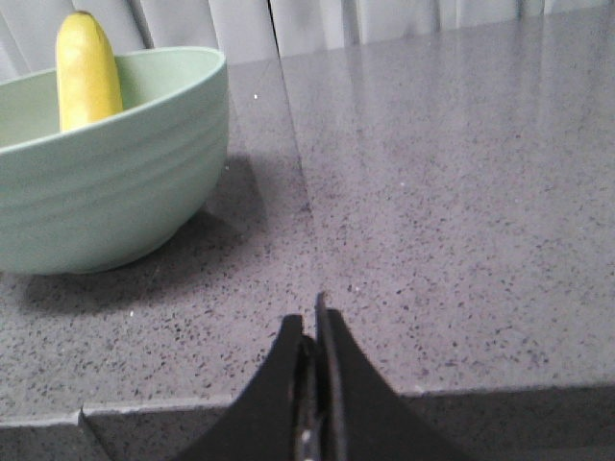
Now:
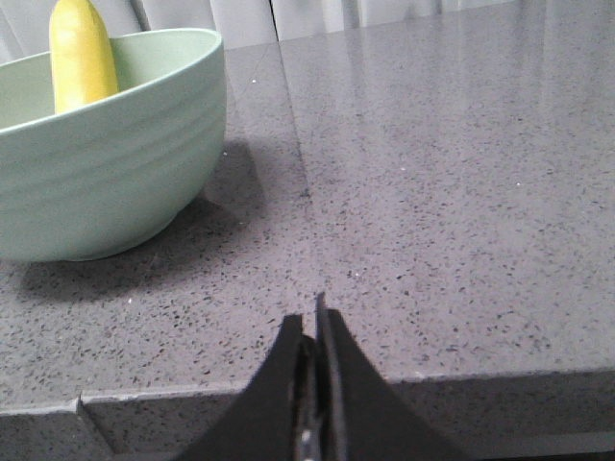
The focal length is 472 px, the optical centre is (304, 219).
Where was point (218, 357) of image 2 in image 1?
[219, 370]
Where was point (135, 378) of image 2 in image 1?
[137, 391]
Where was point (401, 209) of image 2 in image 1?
[400, 224]
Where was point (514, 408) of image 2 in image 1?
[513, 423]
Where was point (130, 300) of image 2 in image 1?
[131, 313]
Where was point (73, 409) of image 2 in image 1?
[75, 421]
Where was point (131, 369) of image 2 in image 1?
[132, 381]
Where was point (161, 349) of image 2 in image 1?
[163, 362]
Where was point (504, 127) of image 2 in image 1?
[501, 143]
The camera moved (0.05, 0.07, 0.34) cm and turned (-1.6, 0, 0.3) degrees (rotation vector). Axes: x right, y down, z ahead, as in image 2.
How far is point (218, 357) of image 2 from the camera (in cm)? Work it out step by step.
In image 1: (219, 370)
Lens distortion: small
With the camera's turn undone = (219, 370) rotated by (1.6, 0, -0.3) degrees = (220, 356)
Disparity in x = 220 - 218 = 2 px, too small to triangulate
Depth by eye ≈ 19.9 cm
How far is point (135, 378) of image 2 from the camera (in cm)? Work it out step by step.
In image 1: (137, 391)
Lens distortion: small
With the camera's turn undone = (137, 391) rotated by (1.6, 0, -0.3) degrees = (139, 377)
Disparity in x = 139 - 135 = 4 px, too small to triangulate
Depth by eye ≈ 19.7 cm
